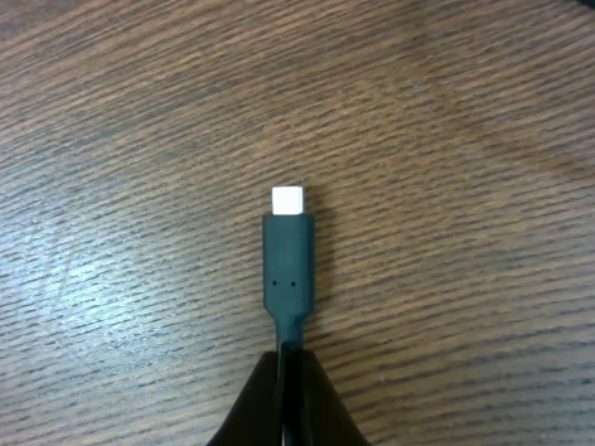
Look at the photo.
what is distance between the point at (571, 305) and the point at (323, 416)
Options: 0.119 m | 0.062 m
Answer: 0.062 m
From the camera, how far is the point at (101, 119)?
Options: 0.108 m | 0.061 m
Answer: 0.108 m
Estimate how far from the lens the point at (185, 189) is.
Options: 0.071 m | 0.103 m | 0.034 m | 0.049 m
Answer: 0.103 m
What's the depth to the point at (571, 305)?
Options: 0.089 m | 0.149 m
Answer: 0.089 m
